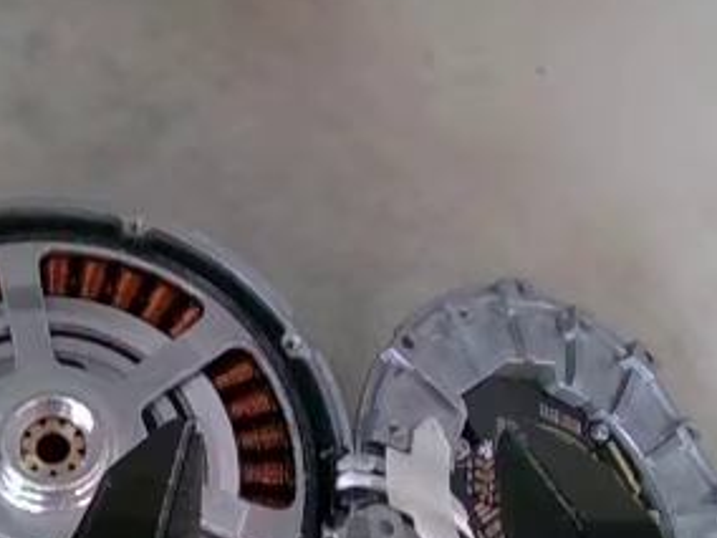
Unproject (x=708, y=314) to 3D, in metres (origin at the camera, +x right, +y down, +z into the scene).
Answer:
(0.079, 0.011, 0.238)

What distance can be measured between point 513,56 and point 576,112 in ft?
0.071

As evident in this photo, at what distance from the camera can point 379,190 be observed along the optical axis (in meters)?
0.227

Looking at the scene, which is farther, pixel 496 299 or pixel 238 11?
pixel 238 11

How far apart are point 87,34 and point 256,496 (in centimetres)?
12.2

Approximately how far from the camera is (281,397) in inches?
6.42

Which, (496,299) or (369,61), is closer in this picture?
(496,299)

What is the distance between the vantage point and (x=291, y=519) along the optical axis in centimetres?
15.7

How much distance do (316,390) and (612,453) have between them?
2.00 inches

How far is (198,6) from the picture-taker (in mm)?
241

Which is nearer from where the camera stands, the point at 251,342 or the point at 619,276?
the point at 251,342

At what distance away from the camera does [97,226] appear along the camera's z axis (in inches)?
6.36

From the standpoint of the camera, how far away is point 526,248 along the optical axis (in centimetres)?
22.9

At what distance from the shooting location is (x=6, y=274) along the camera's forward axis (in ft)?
0.491

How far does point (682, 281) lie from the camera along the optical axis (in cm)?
24.1

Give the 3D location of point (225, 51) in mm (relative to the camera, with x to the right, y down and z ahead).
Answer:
(-31, -51, 236)

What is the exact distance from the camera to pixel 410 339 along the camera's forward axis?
16.2 centimetres

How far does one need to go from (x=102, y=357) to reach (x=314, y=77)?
0.370 feet

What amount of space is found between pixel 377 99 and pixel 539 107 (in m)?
0.043

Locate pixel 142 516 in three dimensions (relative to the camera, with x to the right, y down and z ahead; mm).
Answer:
(-17, 20, 78)
